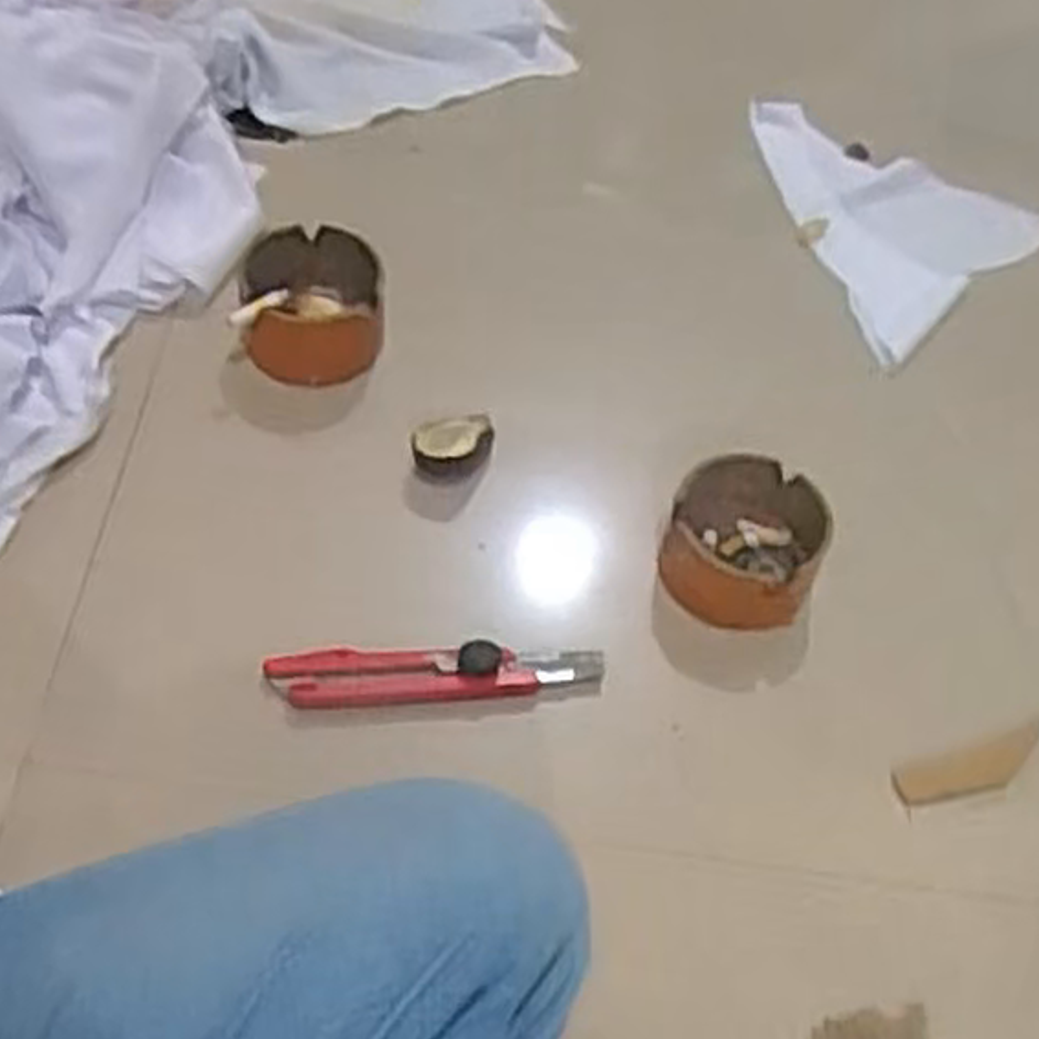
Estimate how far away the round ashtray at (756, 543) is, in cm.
70.9
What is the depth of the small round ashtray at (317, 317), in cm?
78.5
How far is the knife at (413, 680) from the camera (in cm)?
67.2
